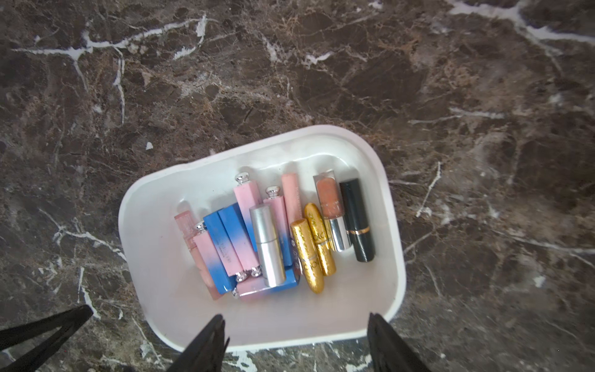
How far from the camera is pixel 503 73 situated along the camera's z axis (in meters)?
0.19

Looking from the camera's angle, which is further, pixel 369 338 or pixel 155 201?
pixel 155 201

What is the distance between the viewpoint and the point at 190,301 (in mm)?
228

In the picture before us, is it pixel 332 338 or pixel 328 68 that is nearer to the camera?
pixel 332 338

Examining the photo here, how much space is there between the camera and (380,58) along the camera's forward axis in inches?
8.04

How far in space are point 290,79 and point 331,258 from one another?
18.1 centimetres

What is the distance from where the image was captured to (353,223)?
0.21 metres

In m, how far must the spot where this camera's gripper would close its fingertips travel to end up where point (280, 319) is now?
0.12

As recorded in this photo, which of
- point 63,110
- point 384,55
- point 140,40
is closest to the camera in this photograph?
point 384,55

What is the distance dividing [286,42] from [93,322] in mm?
443

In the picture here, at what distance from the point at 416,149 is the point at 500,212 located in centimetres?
9.8

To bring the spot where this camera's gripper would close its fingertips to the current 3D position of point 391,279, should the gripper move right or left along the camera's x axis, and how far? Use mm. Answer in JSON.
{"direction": "right", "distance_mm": 80}

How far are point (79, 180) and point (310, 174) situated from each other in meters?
0.31

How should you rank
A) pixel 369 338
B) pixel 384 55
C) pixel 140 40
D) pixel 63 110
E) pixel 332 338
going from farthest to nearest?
pixel 63 110 → pixel 140 40 → pixel 384 55 → pixel 332 338 → pixel 369 338

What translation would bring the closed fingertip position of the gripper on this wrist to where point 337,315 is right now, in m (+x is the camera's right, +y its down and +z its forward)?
(0.038, 0.060, 0.097)

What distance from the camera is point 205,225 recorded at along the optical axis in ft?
0.79

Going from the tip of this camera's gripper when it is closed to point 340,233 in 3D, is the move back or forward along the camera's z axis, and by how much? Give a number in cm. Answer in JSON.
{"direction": "forward", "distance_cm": 11.4}

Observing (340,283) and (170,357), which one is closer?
(340,283)

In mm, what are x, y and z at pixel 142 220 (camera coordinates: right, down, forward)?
(-143, 30, 195)

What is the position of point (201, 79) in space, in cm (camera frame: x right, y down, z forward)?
(-10.6, -11.2, 23.6)

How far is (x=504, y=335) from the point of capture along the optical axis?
21.6cm

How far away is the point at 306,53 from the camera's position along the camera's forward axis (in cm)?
21.5

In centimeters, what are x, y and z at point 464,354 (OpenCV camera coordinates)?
(18.3, 17.0, 22.5)

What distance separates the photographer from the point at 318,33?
211 millimetres

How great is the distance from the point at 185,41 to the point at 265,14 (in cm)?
9.5

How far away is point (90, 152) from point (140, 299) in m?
0.20

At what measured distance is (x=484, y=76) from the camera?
19.2 centimetres
